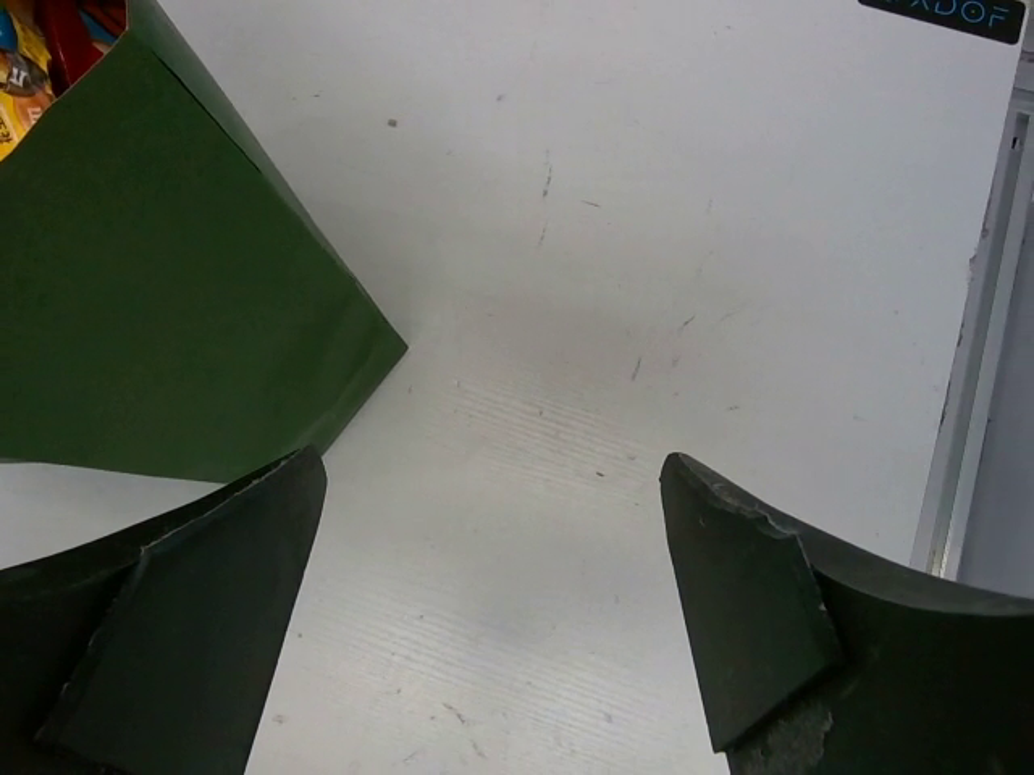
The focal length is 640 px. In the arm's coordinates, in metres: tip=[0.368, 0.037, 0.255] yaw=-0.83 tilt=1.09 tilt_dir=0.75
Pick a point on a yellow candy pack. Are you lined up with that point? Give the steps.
Yellow candy pack: at (26, 96)
Going straight down, the gripper lands at: (511, 503)
Offset right in the image ≈ -0.120 m
Offset up in the image ≈ 0.094 m
Image right, in the arm's axes = (cos(yaw), sin(yaw)) = (cos(-0.83), sin(-0.83)) = (0.675, -0.738)
Image up, in the arm's axes = (-sin(yaw), cos(yaw)) = (0.738, 0.675)
Move = offset right × image right + offset up × image up = -0.120 × (0.675, -0.738) + 0.094 × (0.738, 0.675) = (-0.012, 0.152) m
Goal = tip + move = (0.368, 0.037) + (-0.012, 0.152) = (0.356, 0.189) m
Distance to move = √((-0.012)² + 0.152²) = 0.152 m
Lined up (within 0.02 m)? 0.152 ≥ 0.02, so no
